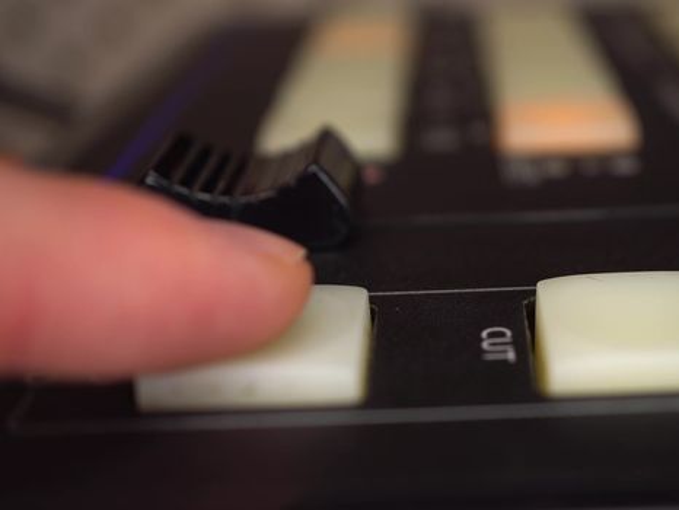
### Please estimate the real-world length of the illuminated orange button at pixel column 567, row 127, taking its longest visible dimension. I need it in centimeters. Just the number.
1.5

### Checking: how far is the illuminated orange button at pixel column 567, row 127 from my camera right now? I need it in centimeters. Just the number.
17.6

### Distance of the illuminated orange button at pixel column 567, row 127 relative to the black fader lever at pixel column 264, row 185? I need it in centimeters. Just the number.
4.1

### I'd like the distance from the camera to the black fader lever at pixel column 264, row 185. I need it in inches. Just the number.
5.9

